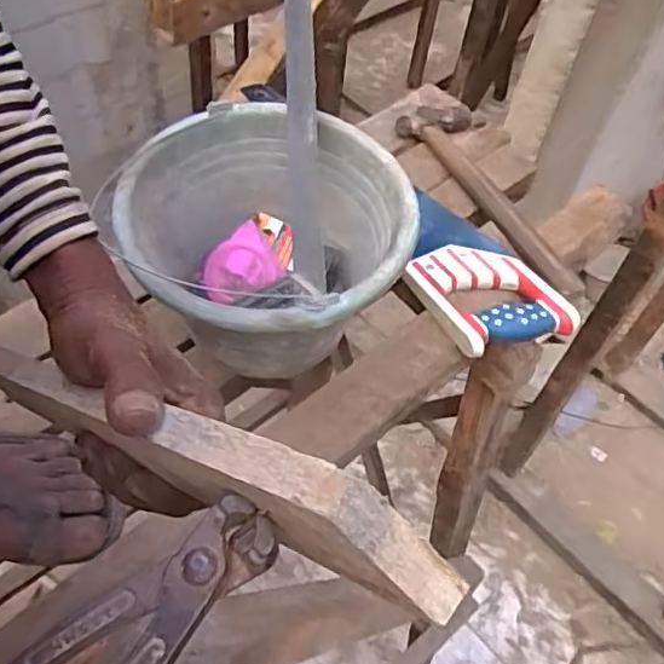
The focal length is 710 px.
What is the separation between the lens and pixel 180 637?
230 millimetres

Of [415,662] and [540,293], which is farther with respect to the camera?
[415,662]

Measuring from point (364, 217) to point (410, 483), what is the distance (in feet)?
5.520

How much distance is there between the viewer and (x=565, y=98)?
1.553 metres

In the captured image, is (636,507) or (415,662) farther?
(636,507)

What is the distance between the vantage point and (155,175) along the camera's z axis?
608 millimetres

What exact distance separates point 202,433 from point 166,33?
50.3 cm

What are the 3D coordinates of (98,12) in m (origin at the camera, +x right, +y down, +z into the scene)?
(-0.706, -0.966, 2.135)

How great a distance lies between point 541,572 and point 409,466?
48.0 cm

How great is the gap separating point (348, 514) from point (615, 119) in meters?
1.878

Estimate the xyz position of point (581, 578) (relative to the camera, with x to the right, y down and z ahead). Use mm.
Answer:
(712, 705, 2053)

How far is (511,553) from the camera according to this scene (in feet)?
6.841

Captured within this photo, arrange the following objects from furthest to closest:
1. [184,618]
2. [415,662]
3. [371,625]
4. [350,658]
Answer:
[350,658] → [415,662] → [371,625] → [184,618]

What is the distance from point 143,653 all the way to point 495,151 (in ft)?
2.540

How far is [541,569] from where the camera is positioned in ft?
6.789

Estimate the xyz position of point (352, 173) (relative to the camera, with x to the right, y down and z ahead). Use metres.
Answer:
(0.019, -0.145, 0.649)

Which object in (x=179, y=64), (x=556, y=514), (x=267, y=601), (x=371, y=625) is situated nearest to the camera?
(x=267, y=601)

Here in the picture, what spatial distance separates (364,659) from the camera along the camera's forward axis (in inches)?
74.23

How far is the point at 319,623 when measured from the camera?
0.701m

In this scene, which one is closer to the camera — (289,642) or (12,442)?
(12,442)

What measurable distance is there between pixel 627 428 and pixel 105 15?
6.932ft

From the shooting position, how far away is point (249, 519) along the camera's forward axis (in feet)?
0.817

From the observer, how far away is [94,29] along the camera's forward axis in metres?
2.185
